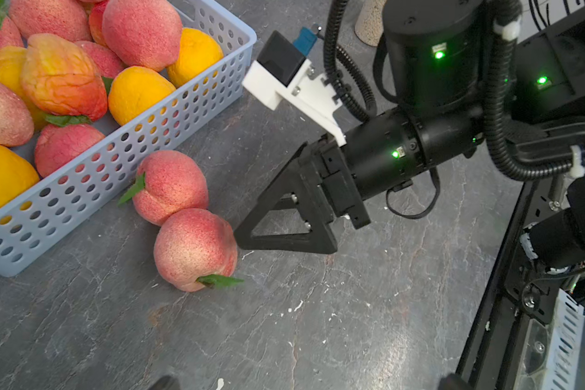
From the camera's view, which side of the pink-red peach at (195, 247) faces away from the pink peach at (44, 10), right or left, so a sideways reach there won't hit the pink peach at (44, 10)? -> right
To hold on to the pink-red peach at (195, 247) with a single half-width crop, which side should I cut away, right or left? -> right
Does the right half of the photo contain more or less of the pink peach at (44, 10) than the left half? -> less
